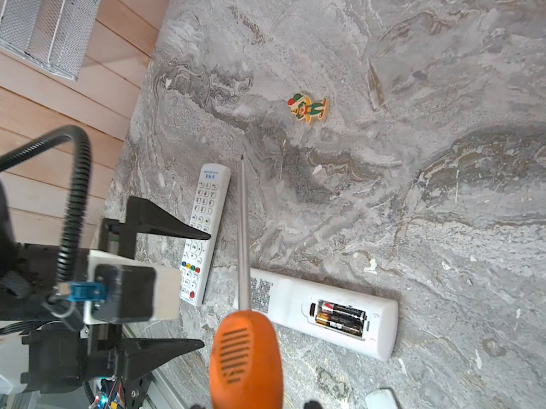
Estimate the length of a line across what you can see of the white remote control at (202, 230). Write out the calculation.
Actual span ~ 18.1 cm
Edges: (186, 301), (217, 164)
Apparent span = sqrt((217 - 186)**2 + (301 - 164)**2) = 140 px
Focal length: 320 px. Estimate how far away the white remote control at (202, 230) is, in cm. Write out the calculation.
Distance = focal length * actual span / apparent span = 320 * 18.1 / 140 = 41.4 cm
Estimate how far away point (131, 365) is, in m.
0.257
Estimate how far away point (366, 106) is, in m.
0.331
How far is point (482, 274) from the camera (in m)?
0.247
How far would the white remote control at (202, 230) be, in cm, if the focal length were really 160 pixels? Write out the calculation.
Distance = focal length * actual span / apparent span = 160 * 18.1 / 140 = 20.7 cm
